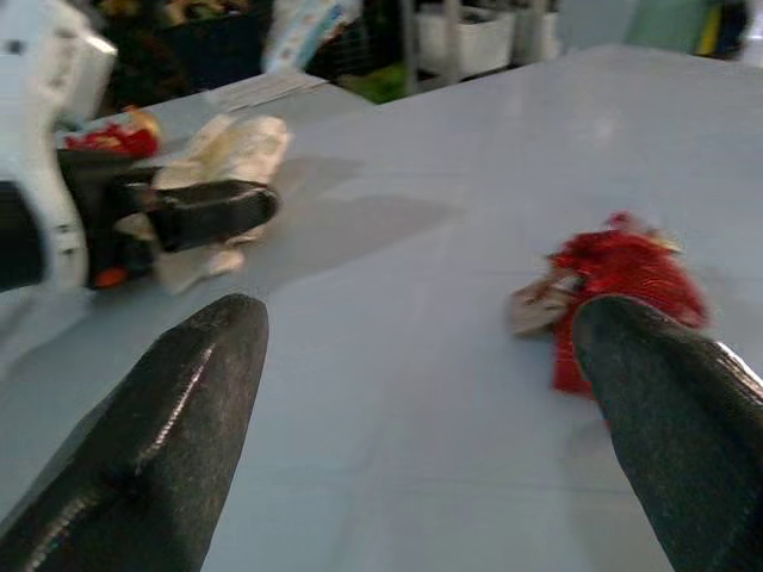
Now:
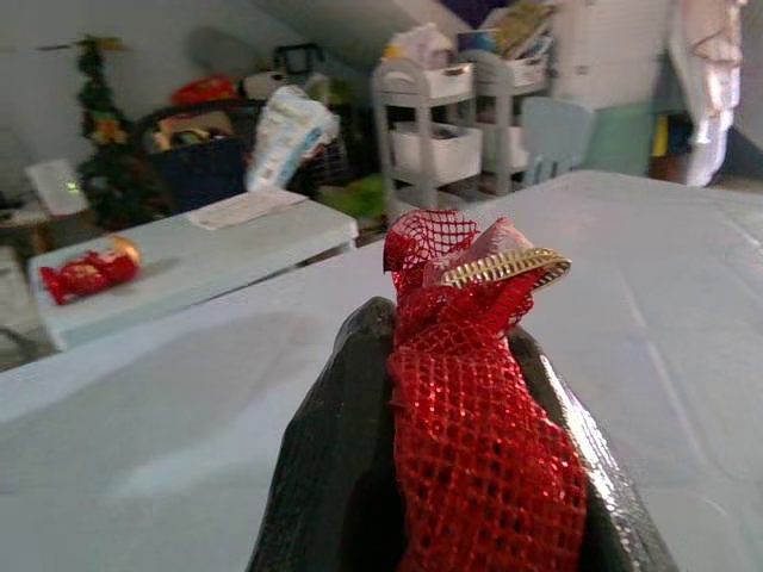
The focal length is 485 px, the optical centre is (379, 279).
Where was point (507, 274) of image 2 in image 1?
moved
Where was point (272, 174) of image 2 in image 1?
[291, 55]
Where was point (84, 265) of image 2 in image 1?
[105, 136]
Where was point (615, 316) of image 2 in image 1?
[623, 159]
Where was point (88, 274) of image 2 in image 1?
[110, 145]
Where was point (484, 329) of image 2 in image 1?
on the gripper
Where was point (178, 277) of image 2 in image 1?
hidden
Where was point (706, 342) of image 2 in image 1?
[704, 180]
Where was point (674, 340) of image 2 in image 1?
[674, 178]
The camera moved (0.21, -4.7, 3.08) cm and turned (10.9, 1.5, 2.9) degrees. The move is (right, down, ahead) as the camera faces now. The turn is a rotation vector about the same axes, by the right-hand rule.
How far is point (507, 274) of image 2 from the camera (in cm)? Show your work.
Same point in image 1: it moved, so can't triangulate
Depth ≈ 7.1 cm
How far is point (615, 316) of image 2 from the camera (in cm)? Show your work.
Same point in image 1: (623, 159)
Lens distortion: small
With the camera's turn undone = (623, 159) rotated by (-10.9, -1.5, -2.9) degrees = (596, 243)
Parallax in y = 243 - 316 = -73 px
Pixels from centre = 243 - 279 = -36 px
Depth = (focal length × move down - pixels from centre × move ahead) / parallax = (485 × (-4.7) - (-36) × 3.08) / (-73) = (-2279.5 - (-110.88)) / (-73) = -2168.62 / (-73) = 29.7 cm
